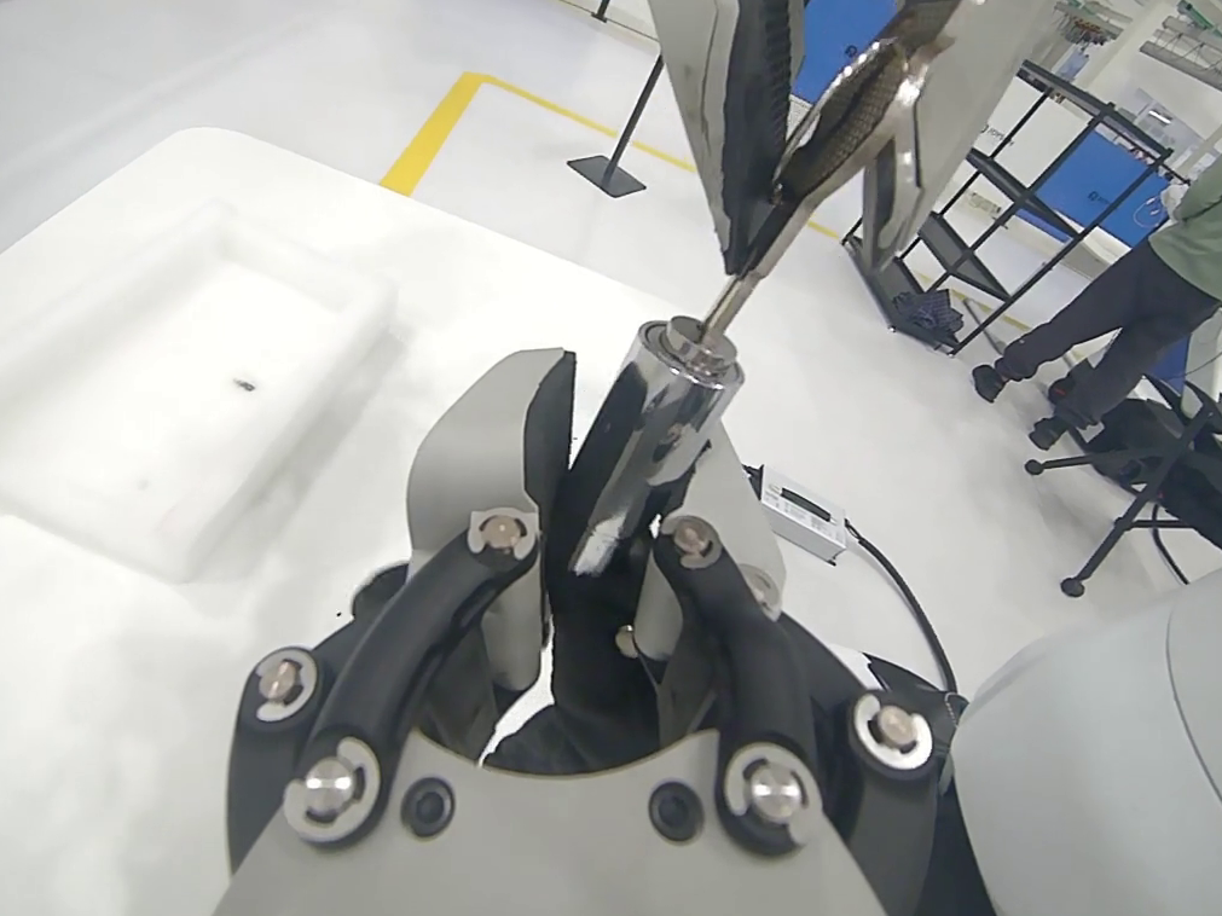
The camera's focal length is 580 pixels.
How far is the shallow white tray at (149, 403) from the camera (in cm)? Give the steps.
True size ≈ 16.8 cm
Edges: (63, 298), (278, 466)
Apparent size = √((278 − 63)² + (466 − 298)²) = 273 px
Distance = focal length × true size / apparent size = 580 × 16.8 / 273 = 35.7 cm
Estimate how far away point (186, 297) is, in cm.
41.6
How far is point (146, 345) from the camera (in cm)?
37.9
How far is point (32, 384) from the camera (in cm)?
32.8
